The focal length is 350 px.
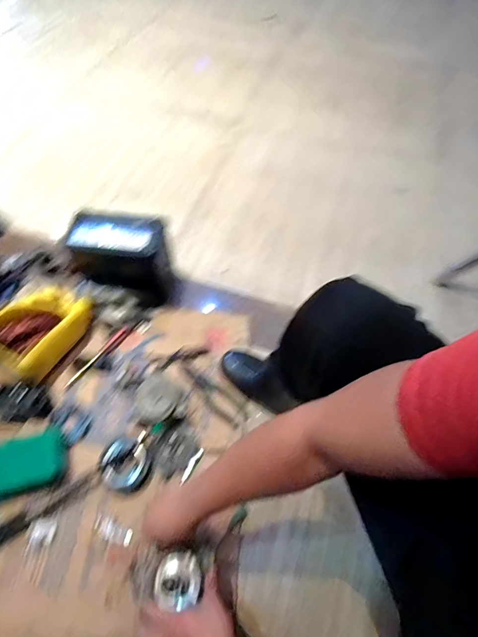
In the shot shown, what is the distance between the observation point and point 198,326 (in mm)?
945

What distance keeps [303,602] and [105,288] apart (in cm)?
80.3

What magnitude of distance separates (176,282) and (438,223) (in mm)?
1296

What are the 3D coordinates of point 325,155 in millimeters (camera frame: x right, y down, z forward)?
(402, -772, 1665)

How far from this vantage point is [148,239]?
0.818 m

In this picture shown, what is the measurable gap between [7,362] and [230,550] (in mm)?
612

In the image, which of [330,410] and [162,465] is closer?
[330,410]

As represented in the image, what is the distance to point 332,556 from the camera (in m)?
0.693

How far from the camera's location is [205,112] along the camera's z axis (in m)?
1.715

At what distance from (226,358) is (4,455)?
0.515 m

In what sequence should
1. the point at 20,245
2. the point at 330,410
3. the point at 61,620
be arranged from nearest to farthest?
the point at 330,410 → the point at 61,620 → the point at 20,245

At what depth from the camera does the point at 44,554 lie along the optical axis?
64.6cm

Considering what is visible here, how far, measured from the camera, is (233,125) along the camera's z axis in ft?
5.597

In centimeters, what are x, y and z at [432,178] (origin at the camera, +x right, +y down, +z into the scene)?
(84.2, -61.0, 155.6)

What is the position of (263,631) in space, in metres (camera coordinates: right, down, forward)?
(0.040, 0.534, 0.602)

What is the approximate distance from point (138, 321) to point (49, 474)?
0.390m

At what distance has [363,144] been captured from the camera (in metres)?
1.550

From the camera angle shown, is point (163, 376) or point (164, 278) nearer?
point (163, 376)

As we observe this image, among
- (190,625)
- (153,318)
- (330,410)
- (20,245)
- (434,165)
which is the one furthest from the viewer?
(434,165)

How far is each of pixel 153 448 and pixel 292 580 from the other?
1.190 ft

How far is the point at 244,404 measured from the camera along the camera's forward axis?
0.819 metres

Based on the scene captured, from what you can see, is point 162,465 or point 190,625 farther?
point 162,465

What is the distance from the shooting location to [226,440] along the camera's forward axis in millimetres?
771
